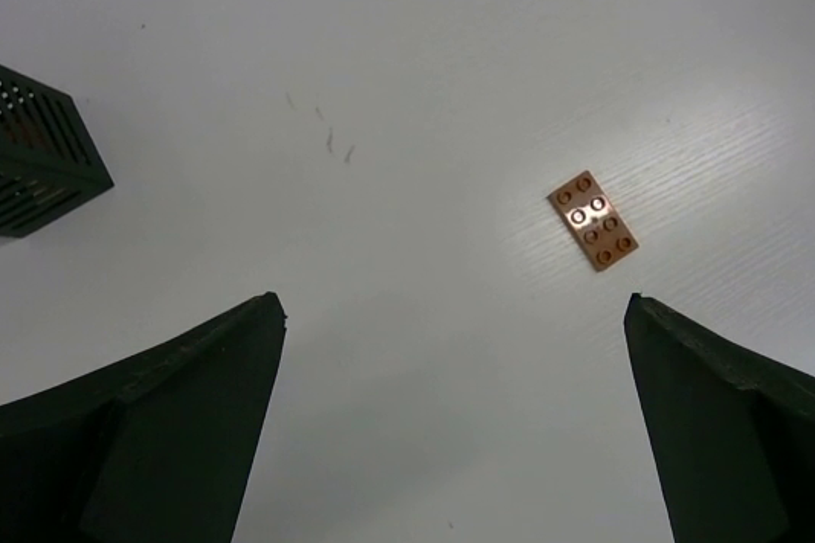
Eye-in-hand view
Question: How long is the small orange-brown flat plastic plate near <595, 220>, measured along its longest visible side, in inches?
Answer: About 2.5 inches, I think.

Question: Width across the small orange-brown flat plastic plate near <595, 220>, please. Answer in inches.
Answer: About 1.4 inches, judging by the image.

Question: Camera-to-small orange-brown flat plastic plate near <595, 220> range, in inches?
Answer: It's 16.1 inches away.

